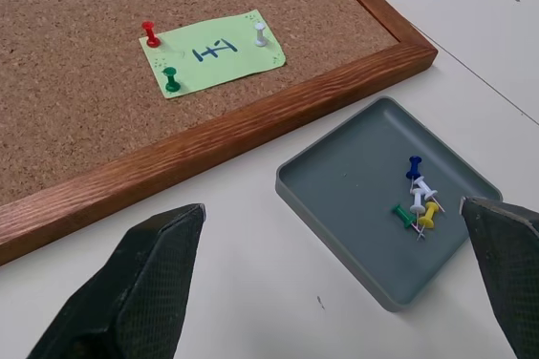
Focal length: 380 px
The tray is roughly 9 cm across.
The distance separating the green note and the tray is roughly 13 cm.
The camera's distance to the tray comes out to 20 cm.
